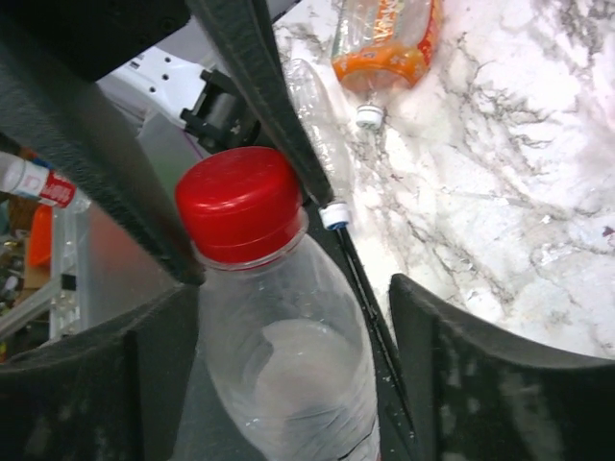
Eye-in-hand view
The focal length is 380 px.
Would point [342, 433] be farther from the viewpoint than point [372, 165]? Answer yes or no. No
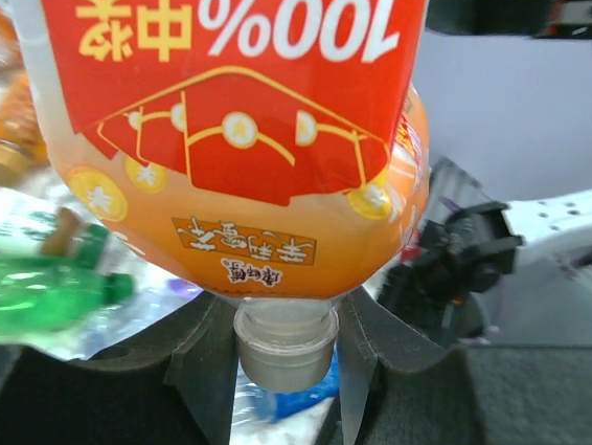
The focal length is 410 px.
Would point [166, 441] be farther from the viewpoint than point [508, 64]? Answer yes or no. No
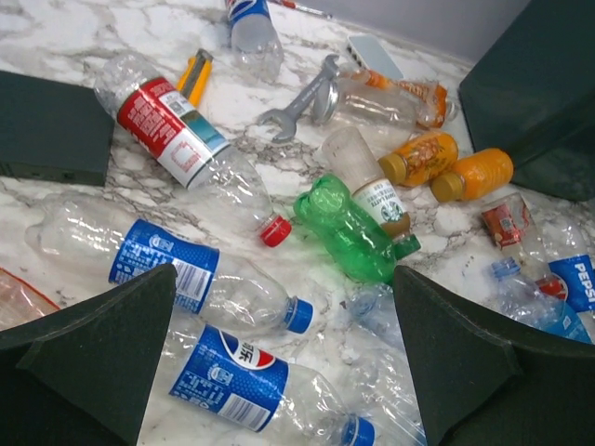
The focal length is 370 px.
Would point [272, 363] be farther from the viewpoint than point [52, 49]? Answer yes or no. No
